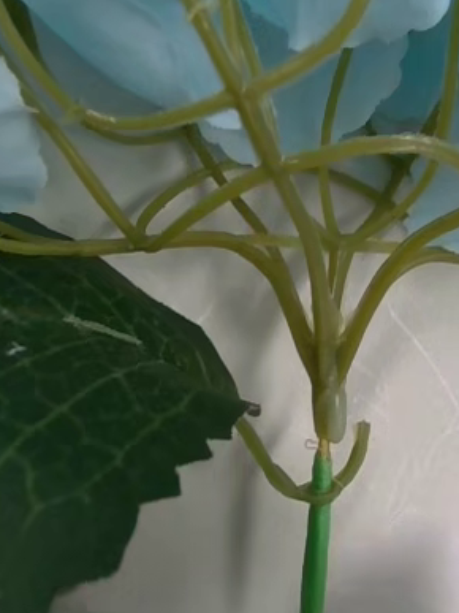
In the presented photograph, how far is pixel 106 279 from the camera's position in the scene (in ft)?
0.29

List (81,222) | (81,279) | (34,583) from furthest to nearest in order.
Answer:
1. (81,222)
2. (81,279)
3. (34,583)

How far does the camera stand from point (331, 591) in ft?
0.37

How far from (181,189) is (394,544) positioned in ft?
0.25

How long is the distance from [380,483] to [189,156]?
0.07 m

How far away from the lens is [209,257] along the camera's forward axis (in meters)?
0.11

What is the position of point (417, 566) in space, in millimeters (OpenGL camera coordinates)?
(36, -50, -116)

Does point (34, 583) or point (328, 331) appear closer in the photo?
point (34, 583)

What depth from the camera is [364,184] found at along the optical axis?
0.370 ft

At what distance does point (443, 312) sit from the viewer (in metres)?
0.12

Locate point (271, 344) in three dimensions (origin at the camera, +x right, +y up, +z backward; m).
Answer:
(0.008, -0.007, -0.110)

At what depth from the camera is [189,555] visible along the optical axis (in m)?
0.11

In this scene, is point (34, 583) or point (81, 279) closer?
point (34, 583)

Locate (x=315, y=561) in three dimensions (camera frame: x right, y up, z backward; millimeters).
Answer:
(14, -41, -96)

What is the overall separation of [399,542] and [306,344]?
50mm

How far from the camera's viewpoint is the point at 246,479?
11.0 centimetres

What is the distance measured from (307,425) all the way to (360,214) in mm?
39

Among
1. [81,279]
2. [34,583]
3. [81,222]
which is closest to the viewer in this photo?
[34,583]

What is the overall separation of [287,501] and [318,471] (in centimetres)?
1.9

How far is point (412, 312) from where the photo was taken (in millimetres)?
115

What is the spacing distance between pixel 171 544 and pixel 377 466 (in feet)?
0.13

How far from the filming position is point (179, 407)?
0.06 meters
